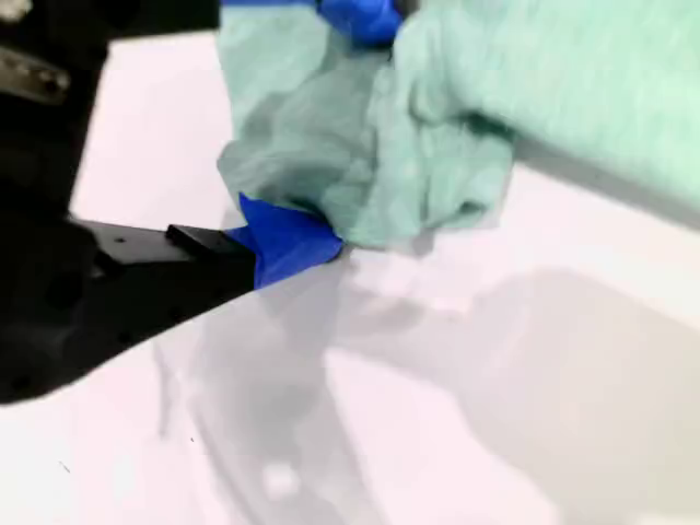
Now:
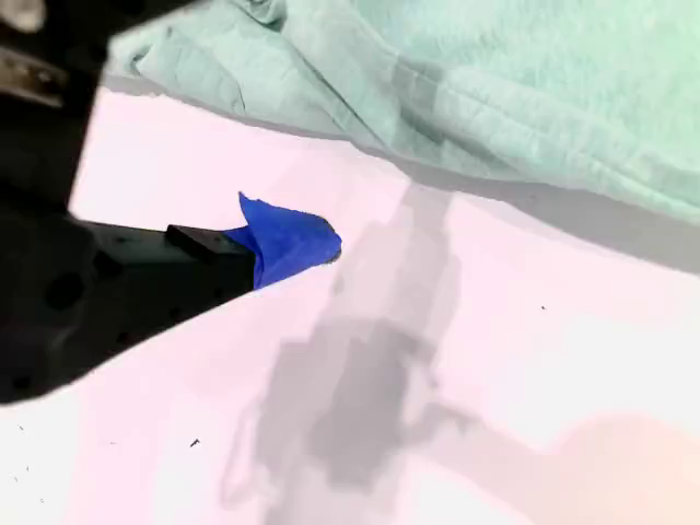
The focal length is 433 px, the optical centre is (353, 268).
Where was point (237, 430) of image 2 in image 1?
out of view
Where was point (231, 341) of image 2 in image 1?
[539, 421]
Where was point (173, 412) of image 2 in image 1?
[374, 498]
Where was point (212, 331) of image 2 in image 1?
[472, 381]
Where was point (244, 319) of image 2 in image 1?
[585, 384]
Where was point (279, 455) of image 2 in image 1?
out of view
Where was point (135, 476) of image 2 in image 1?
out of view
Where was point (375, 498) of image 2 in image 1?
out of view
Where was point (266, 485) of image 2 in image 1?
out of view
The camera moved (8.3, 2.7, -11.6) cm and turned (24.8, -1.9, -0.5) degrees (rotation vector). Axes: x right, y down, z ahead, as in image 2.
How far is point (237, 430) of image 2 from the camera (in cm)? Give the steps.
Same point in image 1: out of view, so can't triangulate
Depth by eye ≈ 15.9 cm
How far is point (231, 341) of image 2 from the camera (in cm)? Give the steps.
Same point in image 1: (539, 421)
Lens distortion: small
Corrected for the turn = (539, 421) rotated by (-24.8, 1.9, 0.5) degrees = (617, 699)
Shift in x = 617 − 231 = 386 px
Pixels from centre = 617 − 353 = 264 px
Depth = (focal length × move right − pixels from centre × move ahead) ÷ shift = (433 × 8.3 − 264 × (-11.6)) ÷ 386 = (3593.9 − (-3062.4)) ÷ 386 = 6656.3 ÷ 386 = 17.2 cm
